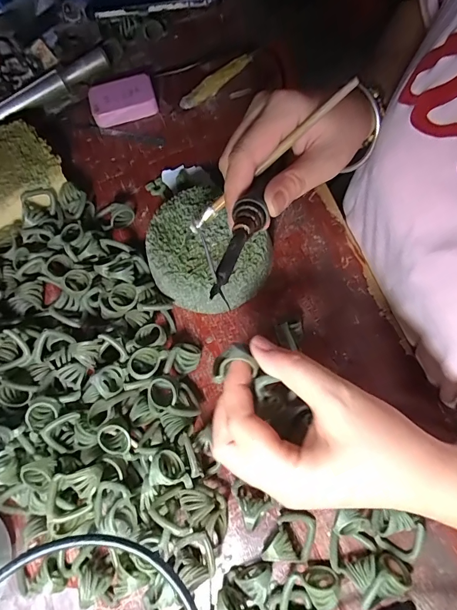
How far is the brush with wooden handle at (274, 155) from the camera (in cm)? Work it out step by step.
Edge pixels: (191, 229), (357, 79)
Physical size ≈ 15.0 cm
Size in pixels = √((357 - 191)² + (229 - 79)²) = 224 px
Focal length ≈ 380 px
Distance from the camera = focal length × physical size / size in pixels = 380 × 15.0 / 224 = 25.4 cm
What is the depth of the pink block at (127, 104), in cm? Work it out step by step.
Edge pixels: (90, 110), (154, 92)
Physical size ≈ 7.3 cm
Size in pixels = √((154 - 90)² + (110 - 92)²) = 66 px
Distance from the camera = focal length × physical size / size in pixels = 380 × 7.3 / 66 = 42.0 cm
